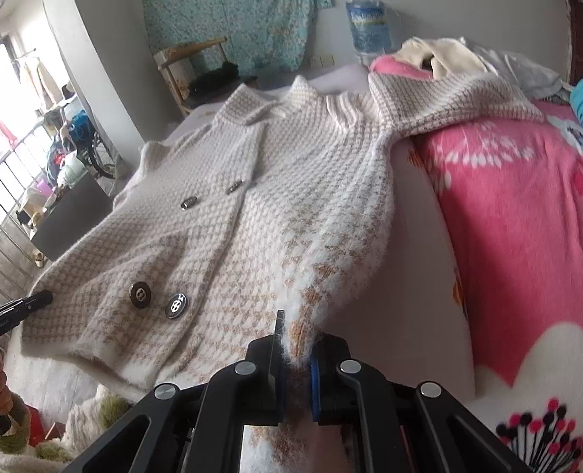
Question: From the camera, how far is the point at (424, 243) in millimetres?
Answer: 204 mm

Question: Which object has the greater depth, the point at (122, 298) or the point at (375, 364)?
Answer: the point at (122, 298)

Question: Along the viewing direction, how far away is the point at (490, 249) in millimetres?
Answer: 174 mm

